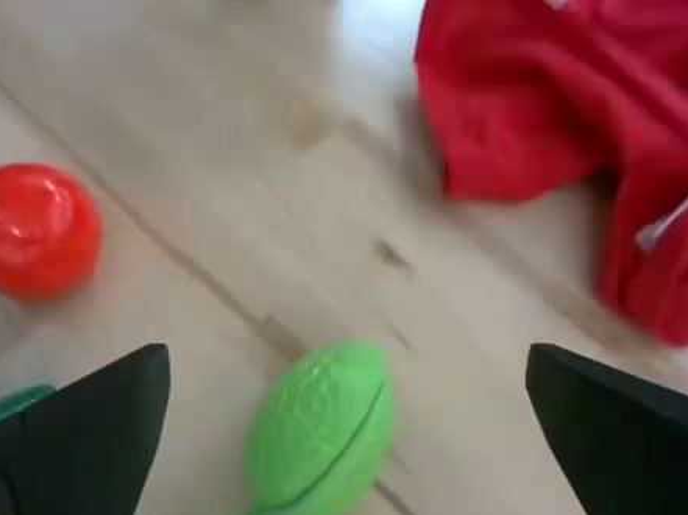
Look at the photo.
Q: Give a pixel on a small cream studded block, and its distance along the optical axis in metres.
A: not in the image
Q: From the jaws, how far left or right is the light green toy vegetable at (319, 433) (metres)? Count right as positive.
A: -0.010
